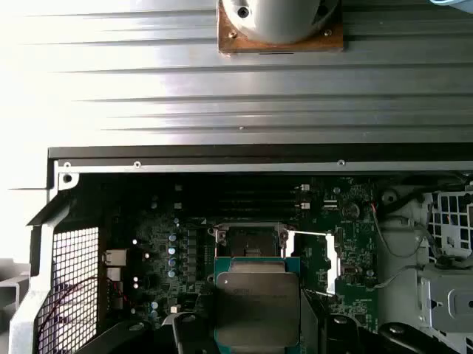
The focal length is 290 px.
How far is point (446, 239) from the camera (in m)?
0.31
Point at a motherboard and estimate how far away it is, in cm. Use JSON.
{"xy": [191, 221], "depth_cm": 34.3}
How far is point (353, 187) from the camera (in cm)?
34.0
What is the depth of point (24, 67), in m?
0.39
